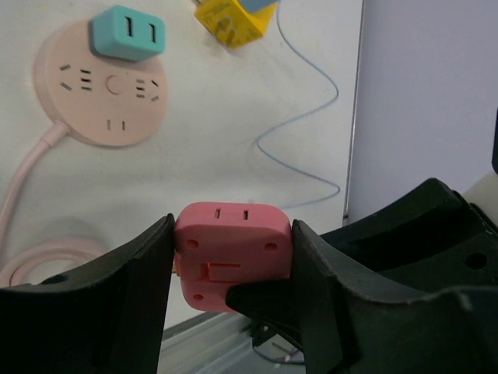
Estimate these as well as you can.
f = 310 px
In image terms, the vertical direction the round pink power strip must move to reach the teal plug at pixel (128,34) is up.
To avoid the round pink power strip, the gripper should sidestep right.
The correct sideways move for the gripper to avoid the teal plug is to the right.
